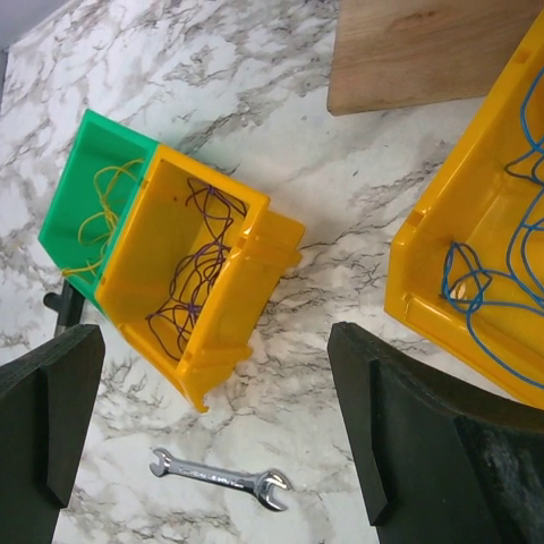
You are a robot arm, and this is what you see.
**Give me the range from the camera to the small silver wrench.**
35.2 centimetres

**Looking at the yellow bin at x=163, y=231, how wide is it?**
13.0 centimetres

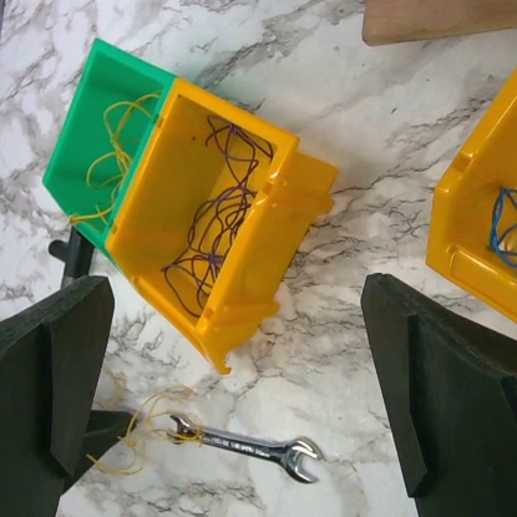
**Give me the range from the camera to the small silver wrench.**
34.9 centimetres

